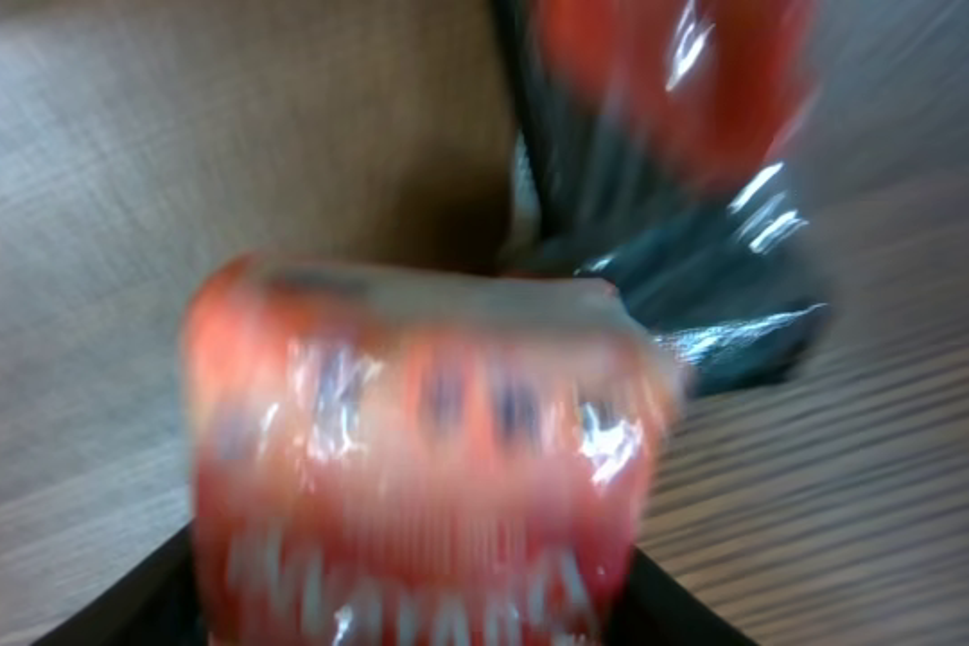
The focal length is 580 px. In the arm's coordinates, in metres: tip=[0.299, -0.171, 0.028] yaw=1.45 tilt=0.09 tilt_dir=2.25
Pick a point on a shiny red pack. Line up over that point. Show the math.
Shiny red pack: pixel (427, 485)
Where the gripper would land: (386, 407)
Error right in the image ~ 0.002 m
Error up in the image ~ 0.027 m, ignoring height (the point only appears below the landing spot because of the viewpoint)
Image right, in the arm's axes = (cos(yaw), sin(yaw)) = (cos(1.45), sin(1.45)) = (0.121, 0.993)
Image up, in the arm's axes = (-sin(yaw), cos(yaw)) = (-0.993, 0.121)
Move = error right * image right + error up * image up = 0.002 * (0.121, 0.993) + 0.027 * (-0.993, 0.121) = (-0.027, 0.005) m
Goal = tip + move = (0.299, -0.171) + (-0.027, 0.005) = (0.272, -0.166) m
Distance to move = sqrt((-0.027)**2 + 0.005**2) = 0.027 m
Already lined up (within 0.02 m)? 0.027 >= 0.02, so no
